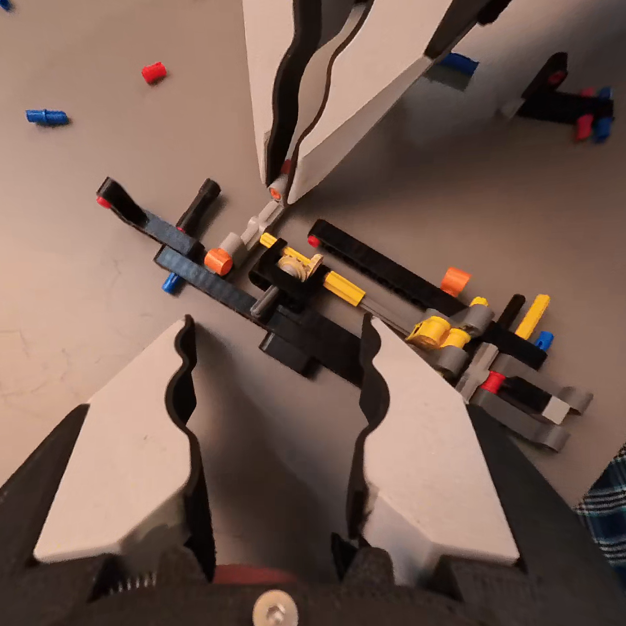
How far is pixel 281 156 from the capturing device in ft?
0.498

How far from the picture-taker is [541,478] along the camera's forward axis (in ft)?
0.240

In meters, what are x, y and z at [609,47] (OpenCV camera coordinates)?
(0.134, -0.120, 0.204)

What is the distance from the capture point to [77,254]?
0.153 m

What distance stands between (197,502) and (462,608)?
4.8cm

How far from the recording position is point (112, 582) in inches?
2.06

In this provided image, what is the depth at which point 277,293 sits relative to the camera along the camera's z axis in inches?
5.69

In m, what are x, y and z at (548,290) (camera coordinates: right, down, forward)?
(0.097, -0.007, 0.169)

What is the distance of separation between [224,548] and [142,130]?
0.594ft

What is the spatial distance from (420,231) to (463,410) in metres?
0.099

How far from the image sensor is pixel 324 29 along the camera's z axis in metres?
0.150

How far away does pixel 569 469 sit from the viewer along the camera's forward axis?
14.9 cm

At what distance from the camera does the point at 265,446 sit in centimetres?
14.0

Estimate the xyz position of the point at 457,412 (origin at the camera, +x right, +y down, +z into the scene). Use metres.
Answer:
(0.033, 0.024, 0.089)

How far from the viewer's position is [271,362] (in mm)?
149

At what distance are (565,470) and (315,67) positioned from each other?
20.3 centimetres
